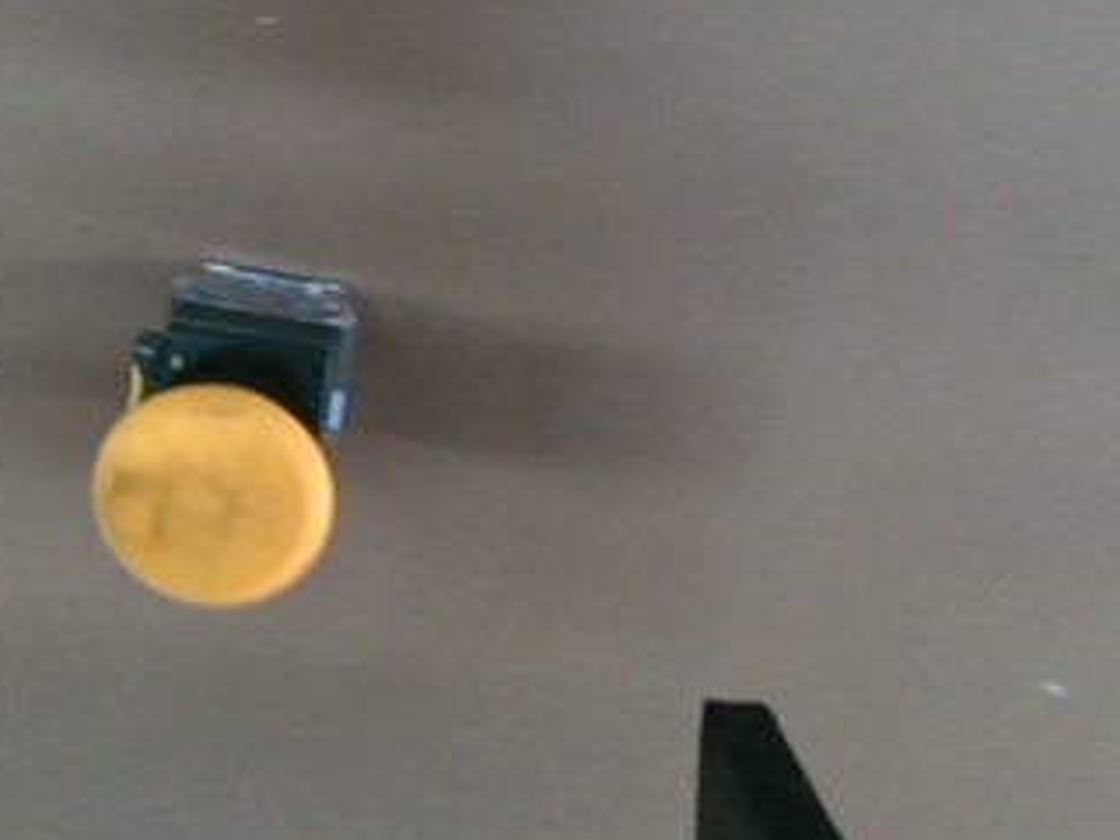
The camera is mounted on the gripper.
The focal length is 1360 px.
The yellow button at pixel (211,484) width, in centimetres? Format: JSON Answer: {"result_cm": 3.8}
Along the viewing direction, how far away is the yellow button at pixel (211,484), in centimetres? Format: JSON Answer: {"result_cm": 21.6}
